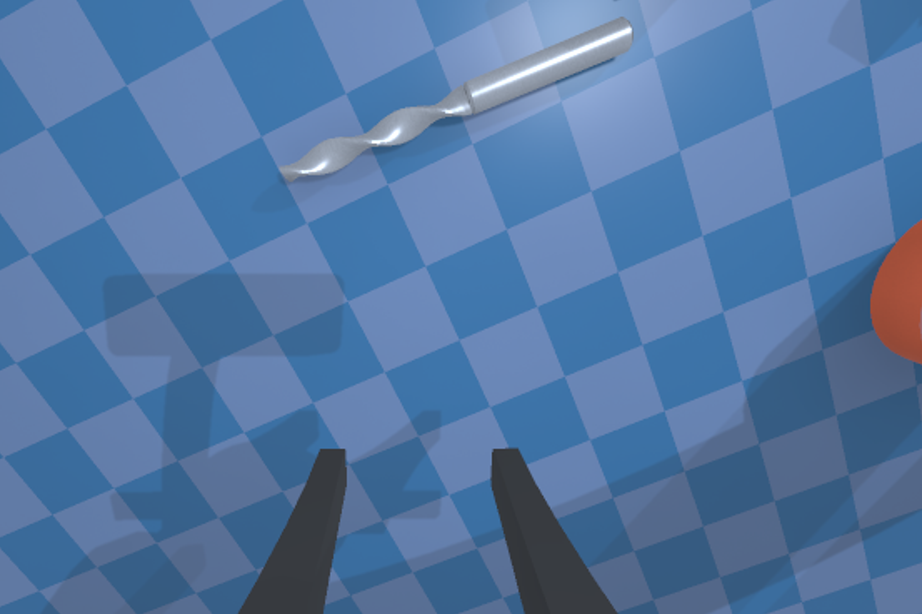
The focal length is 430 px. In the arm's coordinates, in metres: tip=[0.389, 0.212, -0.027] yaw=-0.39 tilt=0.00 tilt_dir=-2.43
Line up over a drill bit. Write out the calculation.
Drill bit: pixel (474, 95)
Spot straight below the gripper: (415, 385)
Error right in the picture ~ 0.015 m
Error up in the picture ~ 0.093 m
Picture right, in the arm's axes = (cos(yaw), sin(yaw)) = (cos(-0.39), sin(-0.39)) = (0.925, -0.380)
Picture up, in the arm's axes = (-sin(yaw), cos(yaw)) = (0.380, 0.925)
Move = error right * picture right + error up * picture up = 0.015 * (0.925, -0.380) + 0.093 * (0.380, 0.925) = (0.049, 0.080) m
Goal = tip + move = (0.389, 0.212) + (0.049, 0.080) = (0.438, 0.292) m
Distance to move = sqrt(0.049**2 + 0.080**2) = 0.094 m
Lined up before the move (within 0.02 m)? 0.094 >= 0.02, so no
